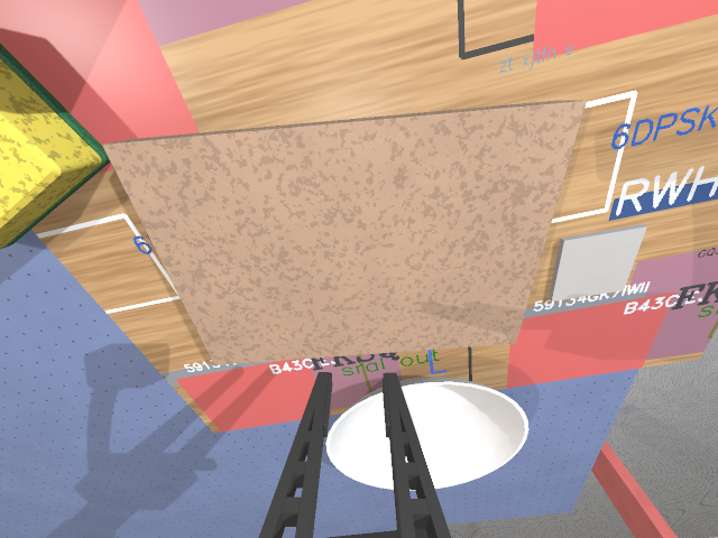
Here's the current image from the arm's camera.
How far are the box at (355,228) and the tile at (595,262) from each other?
approx. 15.5 cm
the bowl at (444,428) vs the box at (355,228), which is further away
the bowl
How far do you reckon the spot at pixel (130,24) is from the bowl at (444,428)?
approx. 34.6 cm
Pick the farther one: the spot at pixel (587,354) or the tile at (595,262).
the spot at pixel (587,354)
